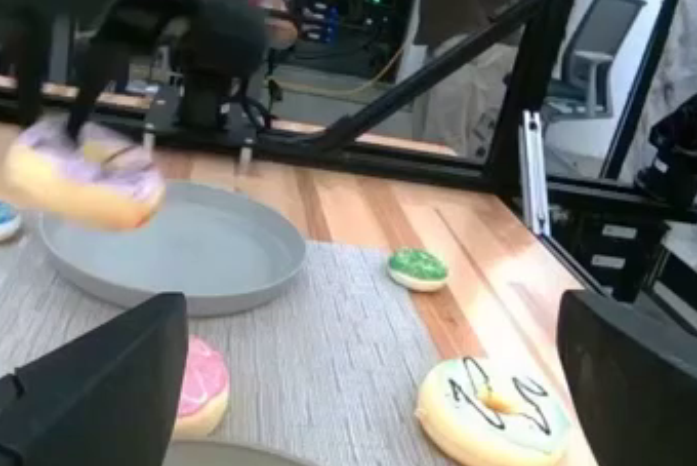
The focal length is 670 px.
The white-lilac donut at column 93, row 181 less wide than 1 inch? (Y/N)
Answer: N.
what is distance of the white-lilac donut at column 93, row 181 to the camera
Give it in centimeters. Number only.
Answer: 33
